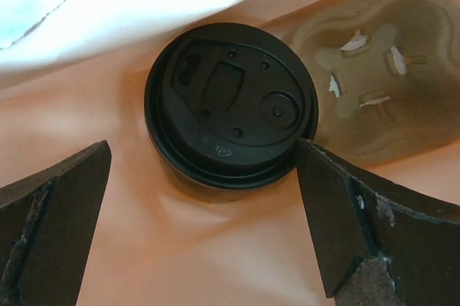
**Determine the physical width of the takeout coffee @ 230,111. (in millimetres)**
about 85 millimetres

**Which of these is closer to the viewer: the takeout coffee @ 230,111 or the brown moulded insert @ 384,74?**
the takeout coffee

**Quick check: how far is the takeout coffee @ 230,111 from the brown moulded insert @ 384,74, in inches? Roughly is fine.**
about 4 inches

